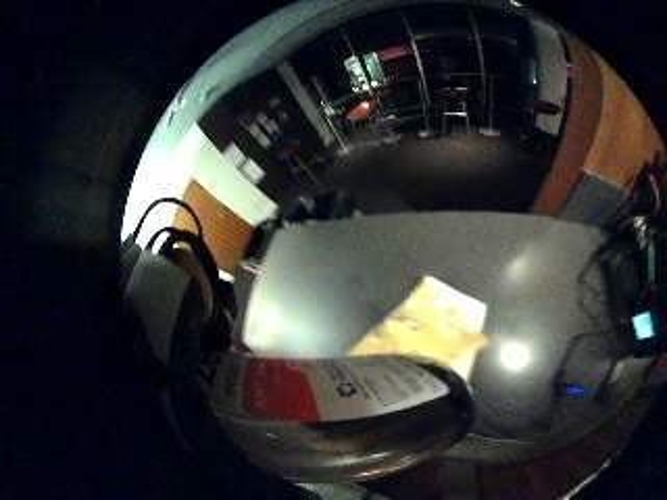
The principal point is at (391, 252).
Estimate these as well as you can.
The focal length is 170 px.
- Are the camera and the spot at (492,123) separated by more than 5m? Yes or no?
- No
- Need the closer of the spot at (461,144) and the spot at (278,348) to the camera.
- When the spot at (461,144) and the spot at (278,348) are compared by distance to the camera, the closer is the spot at (278,348).
- Can you tell if the spot at (513,353) is closer to the camera than the spot at (461,182)? Yes or no?
- Yes
